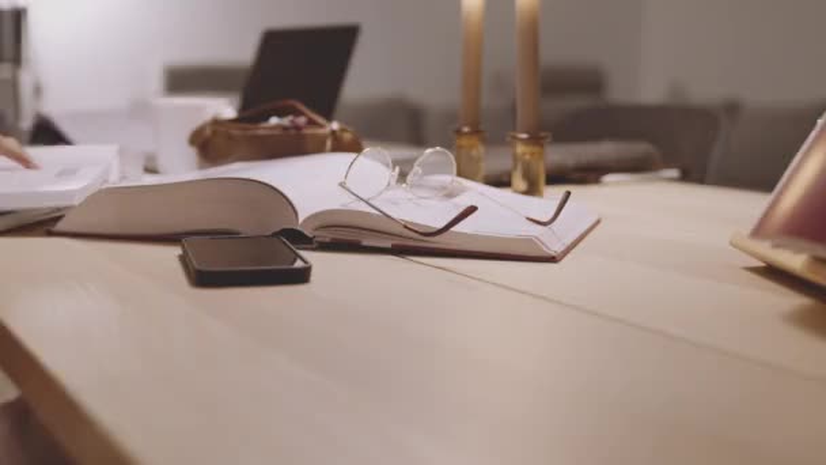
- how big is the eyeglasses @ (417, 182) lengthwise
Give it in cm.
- Estimated 18.0 cm.
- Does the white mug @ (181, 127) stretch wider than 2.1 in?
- yes
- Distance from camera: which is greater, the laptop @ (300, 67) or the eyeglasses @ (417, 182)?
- That's the laptop.
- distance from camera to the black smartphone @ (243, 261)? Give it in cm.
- Depth: 92.0 cm.
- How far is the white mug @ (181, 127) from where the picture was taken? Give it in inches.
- Looks like 57.7 in.
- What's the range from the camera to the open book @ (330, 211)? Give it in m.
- Estimated at 1.004 m.
